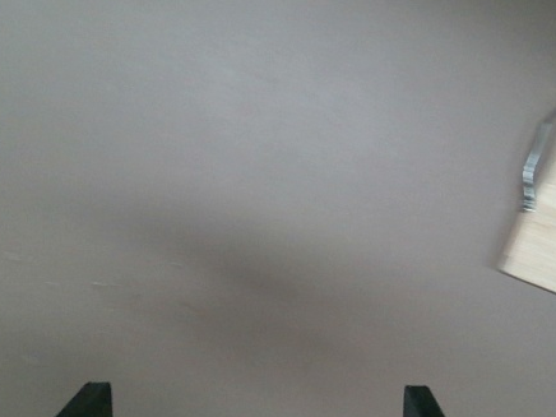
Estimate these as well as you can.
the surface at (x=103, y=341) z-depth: 47.5 cm.
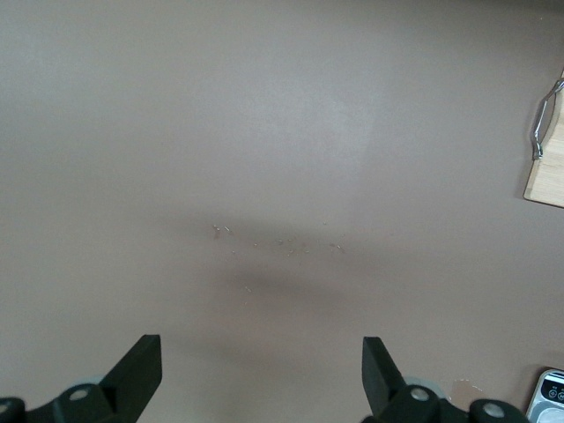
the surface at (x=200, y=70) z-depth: 52.3 cm.
